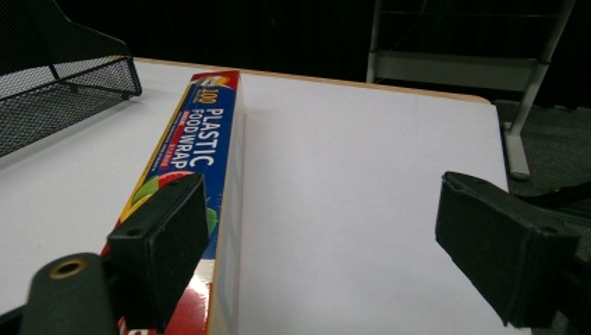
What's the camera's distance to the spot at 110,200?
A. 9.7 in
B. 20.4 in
A. 9.7 in
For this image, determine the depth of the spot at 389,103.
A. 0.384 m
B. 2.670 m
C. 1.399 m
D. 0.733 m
A. 0.384 m
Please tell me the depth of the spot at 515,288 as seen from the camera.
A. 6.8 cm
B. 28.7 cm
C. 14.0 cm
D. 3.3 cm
A. 6.8 cm
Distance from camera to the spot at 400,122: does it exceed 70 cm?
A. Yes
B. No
B. No
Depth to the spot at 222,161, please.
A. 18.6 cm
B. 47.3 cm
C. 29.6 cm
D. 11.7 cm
A. 18.6 cm
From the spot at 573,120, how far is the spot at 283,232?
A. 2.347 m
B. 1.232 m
A. 2.347 m
